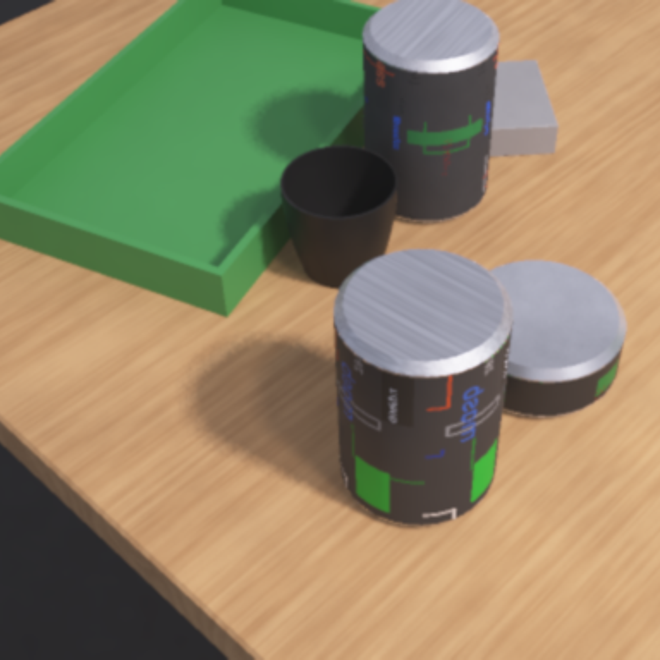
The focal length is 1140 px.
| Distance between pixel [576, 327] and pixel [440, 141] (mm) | 135 mm |
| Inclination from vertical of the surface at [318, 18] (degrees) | 0 deg |
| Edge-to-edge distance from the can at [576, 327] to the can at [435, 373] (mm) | 14 mm |
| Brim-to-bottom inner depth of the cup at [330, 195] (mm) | 57 mm |
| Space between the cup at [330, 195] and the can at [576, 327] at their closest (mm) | 55 mm |
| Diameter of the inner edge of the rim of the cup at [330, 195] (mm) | 60 mm |
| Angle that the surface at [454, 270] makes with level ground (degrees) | 0 deg |
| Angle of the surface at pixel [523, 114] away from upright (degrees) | 90 deg |
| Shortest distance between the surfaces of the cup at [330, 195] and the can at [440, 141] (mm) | 15 mm |
